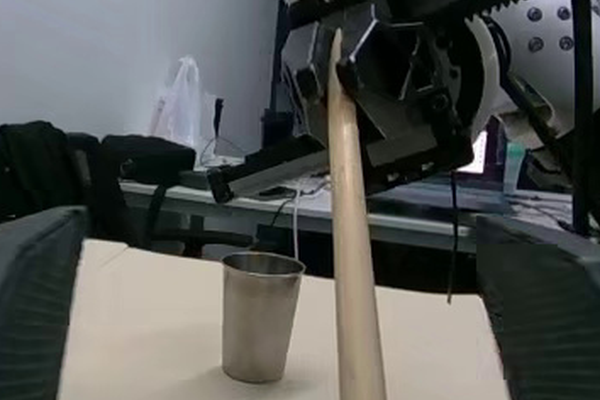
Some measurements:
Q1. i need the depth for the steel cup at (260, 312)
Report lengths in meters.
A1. about 0.480 meters

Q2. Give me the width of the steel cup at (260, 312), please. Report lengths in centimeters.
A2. about 5.2 centimeters

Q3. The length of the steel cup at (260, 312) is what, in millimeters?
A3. about 98 millimeters

